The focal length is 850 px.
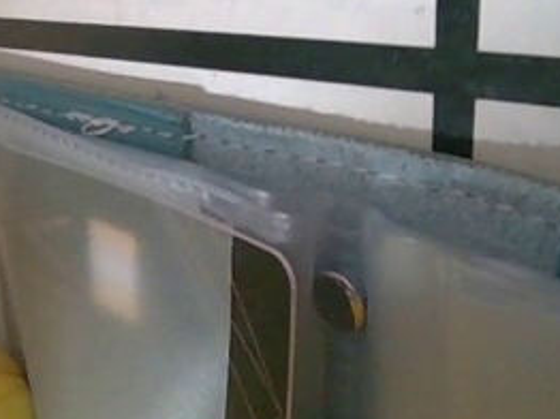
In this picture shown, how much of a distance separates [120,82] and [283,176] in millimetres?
27

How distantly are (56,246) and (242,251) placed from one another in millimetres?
34

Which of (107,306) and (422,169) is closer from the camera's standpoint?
(422,169)

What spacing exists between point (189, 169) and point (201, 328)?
1.7 cm

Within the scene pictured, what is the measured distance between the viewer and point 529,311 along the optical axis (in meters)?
0.070

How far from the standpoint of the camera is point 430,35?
7.3cm

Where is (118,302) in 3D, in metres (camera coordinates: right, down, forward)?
(-0.019, 0.011, 0.099)

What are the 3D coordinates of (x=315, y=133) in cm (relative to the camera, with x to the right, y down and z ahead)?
(0.3, -0.7, 8.2)

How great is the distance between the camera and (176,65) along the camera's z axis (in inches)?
3.66

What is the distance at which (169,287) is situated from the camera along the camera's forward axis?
92mm

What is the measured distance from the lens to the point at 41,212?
10.7cm

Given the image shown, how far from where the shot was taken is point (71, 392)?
0.111 metres

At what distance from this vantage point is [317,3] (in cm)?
7.9

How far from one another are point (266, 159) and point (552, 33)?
3.0 centimetres

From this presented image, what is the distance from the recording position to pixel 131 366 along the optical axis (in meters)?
0.100

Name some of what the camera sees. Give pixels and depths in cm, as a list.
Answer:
- black credit card (266, 360): 8.3 cm

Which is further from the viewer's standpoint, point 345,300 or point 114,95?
point 114,95

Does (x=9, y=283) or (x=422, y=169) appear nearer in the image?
(x=422, y=169)
